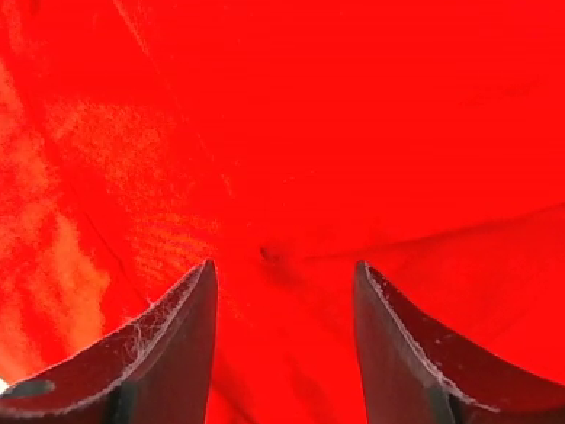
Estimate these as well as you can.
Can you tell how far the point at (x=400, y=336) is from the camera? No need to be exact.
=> The depth is 10 centimetres.
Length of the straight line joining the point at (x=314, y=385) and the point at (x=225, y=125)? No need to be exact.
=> My estimate is 9 centimetres.
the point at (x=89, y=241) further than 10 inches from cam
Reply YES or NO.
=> NO.
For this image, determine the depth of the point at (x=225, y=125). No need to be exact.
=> Close to 15 centimetres.
